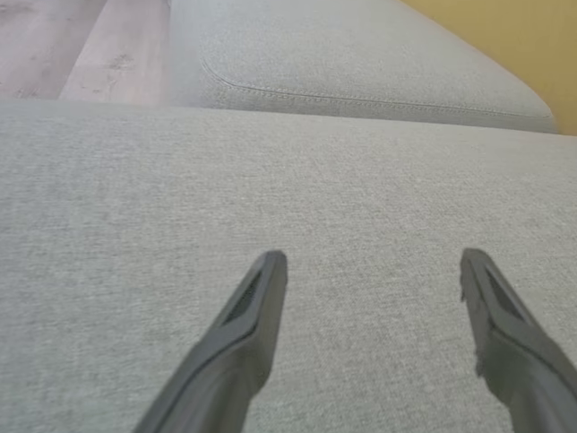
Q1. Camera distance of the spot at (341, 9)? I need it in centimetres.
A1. The spot at (341, 9) sits about 77.1 cm away.

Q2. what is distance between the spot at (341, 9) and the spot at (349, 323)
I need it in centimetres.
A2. I get 72.7 cm.

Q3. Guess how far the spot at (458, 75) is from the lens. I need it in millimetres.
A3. Roughly 611 mm from the viewpoint.

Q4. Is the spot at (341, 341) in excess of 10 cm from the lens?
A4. Yes.

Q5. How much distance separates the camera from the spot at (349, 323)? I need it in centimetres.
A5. I'd estimate 17.4 cm.

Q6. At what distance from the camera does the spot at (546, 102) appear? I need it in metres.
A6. The camera is 0.700 m from the spot at (546, 102).

